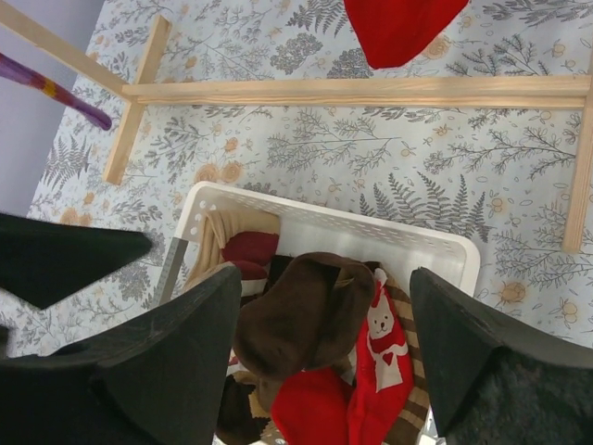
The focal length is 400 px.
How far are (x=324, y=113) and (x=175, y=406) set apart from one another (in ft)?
1.400

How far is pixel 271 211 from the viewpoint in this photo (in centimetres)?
45.0

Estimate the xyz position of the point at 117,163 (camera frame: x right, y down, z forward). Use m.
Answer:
(-0.266, -0.088, 0.617)

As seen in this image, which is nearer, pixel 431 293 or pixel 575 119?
pixel 431 293

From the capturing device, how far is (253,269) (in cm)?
42.3

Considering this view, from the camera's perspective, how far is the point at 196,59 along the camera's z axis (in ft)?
1.989

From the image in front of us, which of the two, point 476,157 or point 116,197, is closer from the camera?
point 476,157

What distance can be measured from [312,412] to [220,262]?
187 mm

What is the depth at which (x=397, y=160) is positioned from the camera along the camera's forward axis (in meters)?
0.418

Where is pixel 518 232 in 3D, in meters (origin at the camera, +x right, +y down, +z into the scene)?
(0.200, 0.009, 0.346)

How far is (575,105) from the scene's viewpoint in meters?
0.333

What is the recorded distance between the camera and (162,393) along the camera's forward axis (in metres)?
0.082

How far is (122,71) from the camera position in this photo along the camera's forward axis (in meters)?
0.689

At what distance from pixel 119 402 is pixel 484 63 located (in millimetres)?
442

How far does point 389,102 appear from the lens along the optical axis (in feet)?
1.386

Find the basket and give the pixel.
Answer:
(347, 218)

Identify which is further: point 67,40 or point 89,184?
point 67,40

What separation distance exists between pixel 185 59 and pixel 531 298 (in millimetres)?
562
